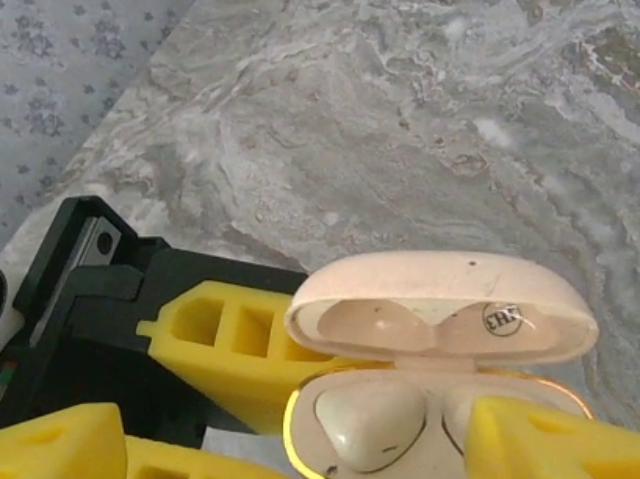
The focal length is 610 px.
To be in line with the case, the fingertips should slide 2.5 cm right.
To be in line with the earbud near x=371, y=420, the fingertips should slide 1.3 cm right.
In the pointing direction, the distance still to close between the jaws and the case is 1.6 cm.
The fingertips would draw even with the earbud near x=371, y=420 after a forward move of 0.8 cm.
